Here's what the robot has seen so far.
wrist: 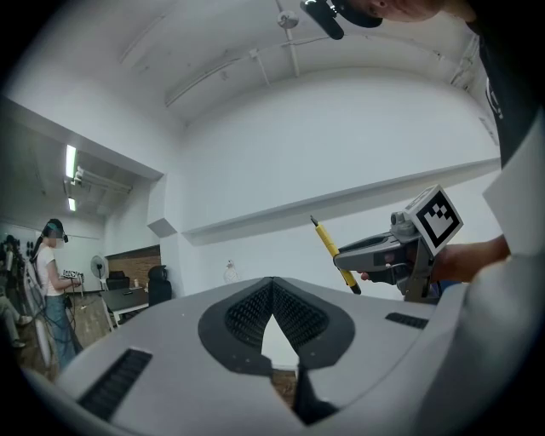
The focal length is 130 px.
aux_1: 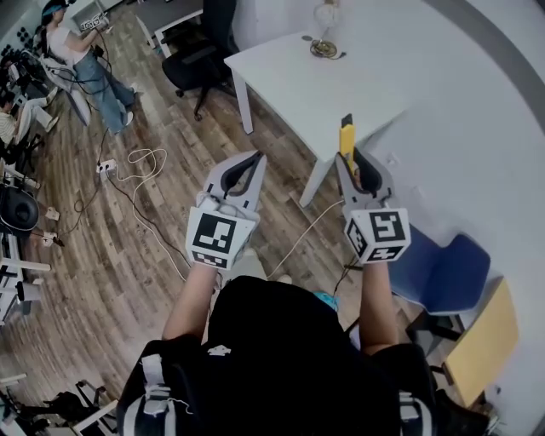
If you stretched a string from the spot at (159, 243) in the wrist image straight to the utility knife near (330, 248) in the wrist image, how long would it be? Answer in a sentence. In the real scene, the spot at (159, 243) in the wrist image and the utility knife near (330, 248) in the wrist image are separated by 193.3 cm, point to point.
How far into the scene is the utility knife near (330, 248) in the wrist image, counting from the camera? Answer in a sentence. The depth of the utility knife near (330, 248) in the wrist image is 19.7 cm.
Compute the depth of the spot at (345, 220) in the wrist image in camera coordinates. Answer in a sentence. The spot at (345, 220) in the wrist image appears at a camera distance of 88.4 cm.
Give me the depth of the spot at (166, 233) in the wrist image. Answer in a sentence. The spot at (166, 233) in the wrist image appears at a camera distance of 115.5 cm.
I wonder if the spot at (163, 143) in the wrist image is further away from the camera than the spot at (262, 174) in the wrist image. Yes.
